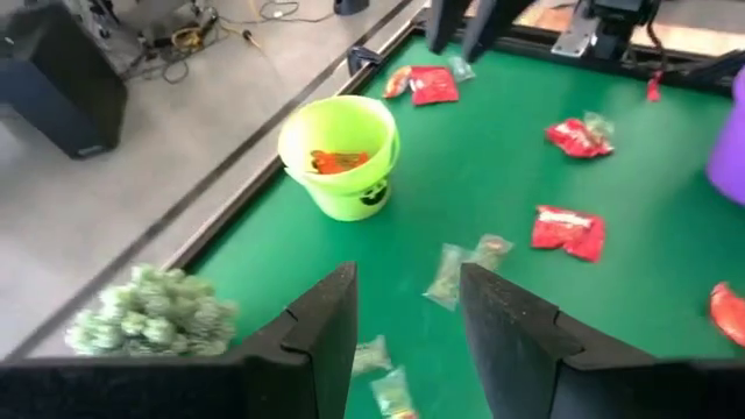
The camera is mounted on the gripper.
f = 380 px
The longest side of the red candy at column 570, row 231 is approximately 3 inches.
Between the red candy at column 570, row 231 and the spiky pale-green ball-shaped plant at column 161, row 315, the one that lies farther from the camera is the red candy.
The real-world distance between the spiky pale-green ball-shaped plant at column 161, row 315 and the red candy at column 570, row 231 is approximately 18 inches.
